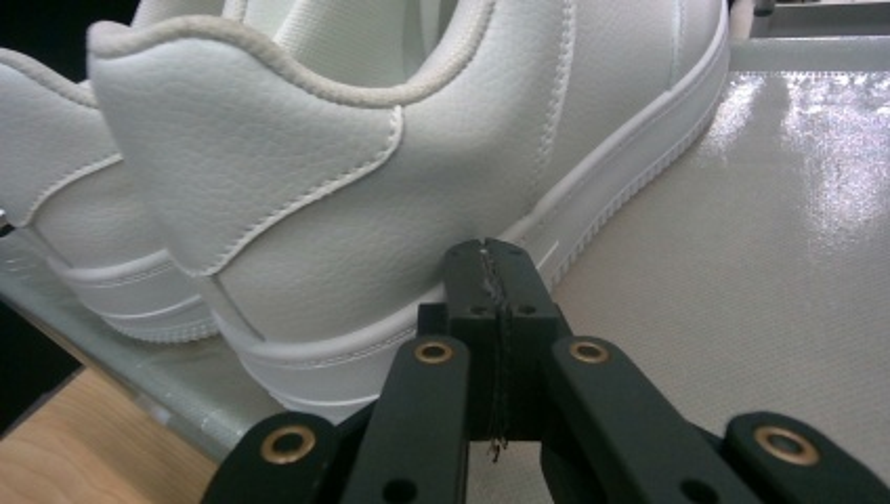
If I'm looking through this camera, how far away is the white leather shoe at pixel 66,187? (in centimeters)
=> 12.1
